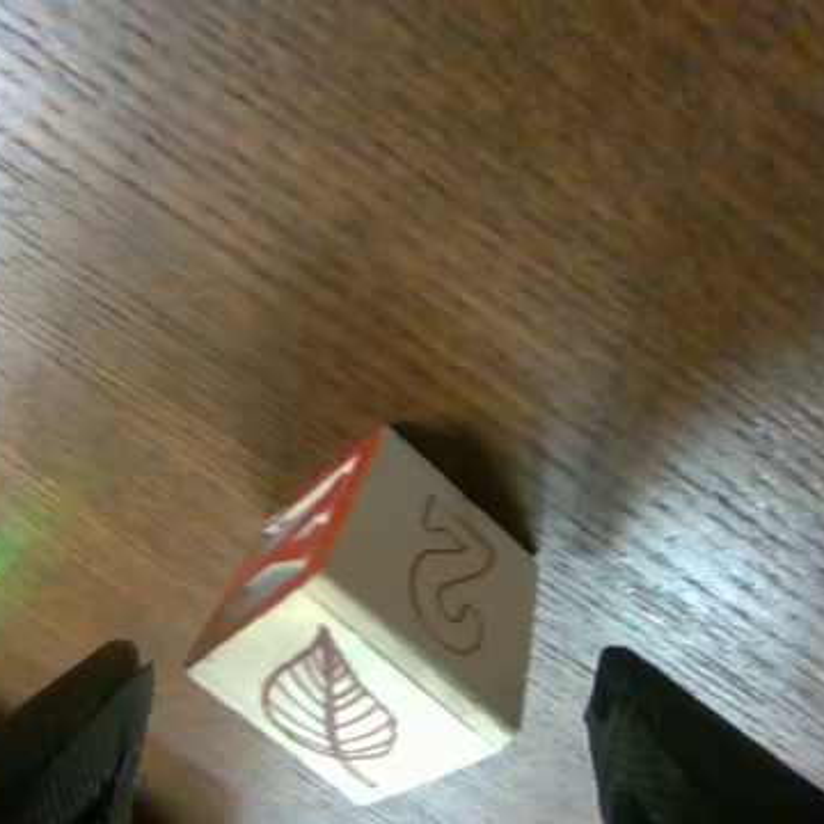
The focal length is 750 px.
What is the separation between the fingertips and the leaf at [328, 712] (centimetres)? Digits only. 1.0
